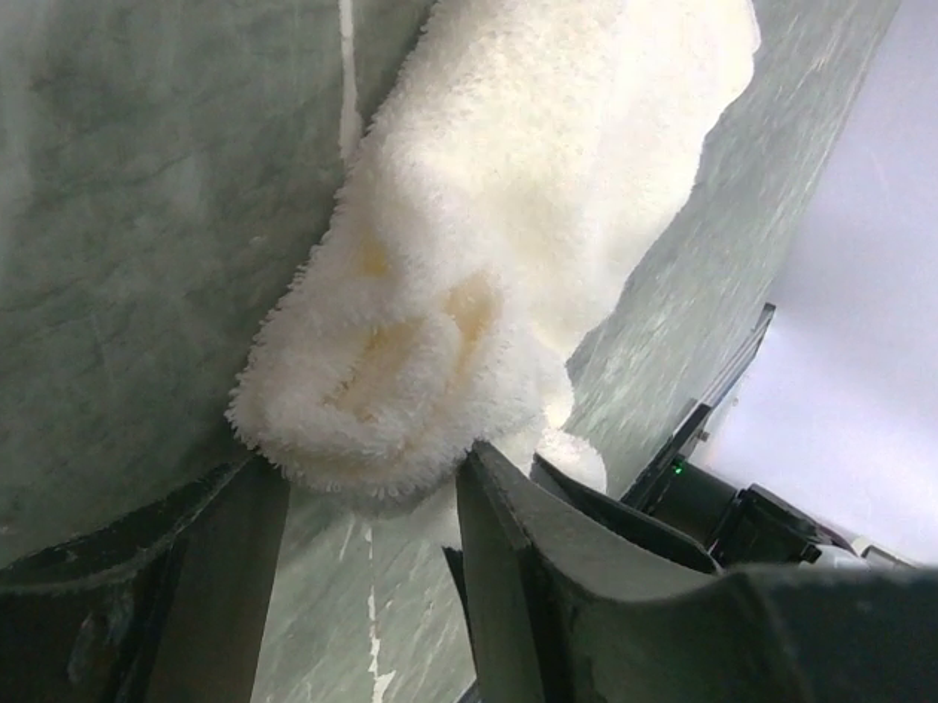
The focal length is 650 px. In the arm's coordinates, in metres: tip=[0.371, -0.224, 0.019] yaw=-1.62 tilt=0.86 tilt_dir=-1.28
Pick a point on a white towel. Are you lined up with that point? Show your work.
White towel: at (515, 189)
Spot straight below the gripper: (367, 436)
Gap right in the picture ≈ 0.042 m
Gap up in the picture ≈ 0.050 m
Picture right, in the arm's axes = (cos(yaw), sin(yaw)) = (cos(-1.62), sin(-1.62)) = (-0.049, -0.999)
Picture up, in the arm's axes = (-sin(yaw), cos(yaw)) = (0.999, -0.049)
Move = gap right · picture right + gap up · picture up = 0.042 · (-0.049, -0.999) + 0.050 · (0.999, -0.049) = (0.048, -0.044) m
Goal = tip + move = (0.371, -0.224) + (0.048, -0.044) = (0.419, -0.268) m
Distance to move = √(0.048² + (-0.044)²) = 0.065 m
Lined up (within 0.02 m)? 0.065 ≥ 0.02, so no
